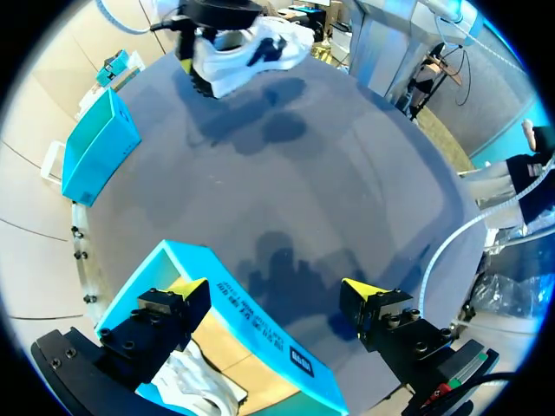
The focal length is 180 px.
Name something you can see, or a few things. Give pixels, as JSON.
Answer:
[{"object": "held shoe", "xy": [247, 48]}]

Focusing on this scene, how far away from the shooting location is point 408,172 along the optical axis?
35.7 centimetres

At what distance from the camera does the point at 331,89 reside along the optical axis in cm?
42.8

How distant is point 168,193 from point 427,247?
2.001ft

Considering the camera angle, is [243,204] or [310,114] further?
[310,114]

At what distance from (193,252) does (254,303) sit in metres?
0.137

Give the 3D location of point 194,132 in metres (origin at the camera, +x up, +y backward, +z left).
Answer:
(0.206, -0.408, 0.210)

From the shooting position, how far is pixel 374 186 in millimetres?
351

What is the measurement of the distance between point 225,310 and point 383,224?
32.8 cm

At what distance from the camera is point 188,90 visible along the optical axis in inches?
18.15

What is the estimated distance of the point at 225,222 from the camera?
34.6cm

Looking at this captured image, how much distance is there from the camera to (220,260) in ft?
1.077

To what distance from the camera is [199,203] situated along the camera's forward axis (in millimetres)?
359

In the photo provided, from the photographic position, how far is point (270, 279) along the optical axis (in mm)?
317

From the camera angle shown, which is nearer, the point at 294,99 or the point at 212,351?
the point at 212,351

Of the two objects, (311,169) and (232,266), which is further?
(311,169)

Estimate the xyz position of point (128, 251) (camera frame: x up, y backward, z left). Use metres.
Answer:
(-0.098, -0.338, 0.365)

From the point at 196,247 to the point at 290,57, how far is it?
1.302ft
